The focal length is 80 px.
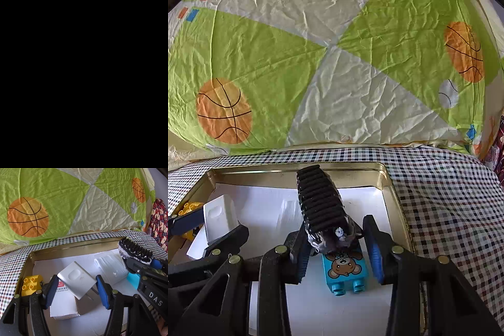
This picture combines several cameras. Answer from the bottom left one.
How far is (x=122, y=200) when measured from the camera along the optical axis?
27.4 cm

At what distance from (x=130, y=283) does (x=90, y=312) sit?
4.04 inches

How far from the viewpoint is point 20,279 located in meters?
0.10

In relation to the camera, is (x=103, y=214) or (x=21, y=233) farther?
(x=103, y=214)

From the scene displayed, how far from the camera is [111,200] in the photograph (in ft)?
0.86

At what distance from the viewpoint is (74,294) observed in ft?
0.30

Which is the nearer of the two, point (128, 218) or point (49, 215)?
point (49, 215)

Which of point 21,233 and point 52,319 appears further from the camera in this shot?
point 21,233

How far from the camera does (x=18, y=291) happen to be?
3.38 inches

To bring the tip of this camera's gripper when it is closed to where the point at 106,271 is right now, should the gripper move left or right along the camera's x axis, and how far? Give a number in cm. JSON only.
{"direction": "right", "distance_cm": 6.0}

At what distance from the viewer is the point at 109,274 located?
150 millimetres

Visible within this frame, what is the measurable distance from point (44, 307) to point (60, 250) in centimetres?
15.2

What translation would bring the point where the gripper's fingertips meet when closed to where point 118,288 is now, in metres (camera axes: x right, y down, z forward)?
(0.082, 0.030, 0.010)

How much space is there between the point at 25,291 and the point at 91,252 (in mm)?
185

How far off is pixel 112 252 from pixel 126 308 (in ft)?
0.48

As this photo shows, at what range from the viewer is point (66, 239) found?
1.035ft

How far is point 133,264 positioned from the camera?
0.377ft

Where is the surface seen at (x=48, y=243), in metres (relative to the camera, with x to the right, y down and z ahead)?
(-0.146, -0.038, 0.300)

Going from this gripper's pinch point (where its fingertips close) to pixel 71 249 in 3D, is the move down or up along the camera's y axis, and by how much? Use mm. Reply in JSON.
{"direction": "up", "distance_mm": 49}

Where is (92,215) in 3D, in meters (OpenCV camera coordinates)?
(0.034, -0.138, 0.280)

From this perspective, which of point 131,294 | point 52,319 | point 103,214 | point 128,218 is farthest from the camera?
point 128,218

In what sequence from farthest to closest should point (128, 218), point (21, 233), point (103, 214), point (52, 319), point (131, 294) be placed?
1. point (128, 218)
2. point (103, 214)
3. point (21, 233)
4. point (131, 294)
5. point (52, 319)

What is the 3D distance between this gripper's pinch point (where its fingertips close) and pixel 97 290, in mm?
51

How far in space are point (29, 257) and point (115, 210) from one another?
0.36 m

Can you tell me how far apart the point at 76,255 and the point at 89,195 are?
0.700 feet

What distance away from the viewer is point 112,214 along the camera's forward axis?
0.30m

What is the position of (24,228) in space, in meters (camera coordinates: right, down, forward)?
(-0.202, -0.084, 0.210)
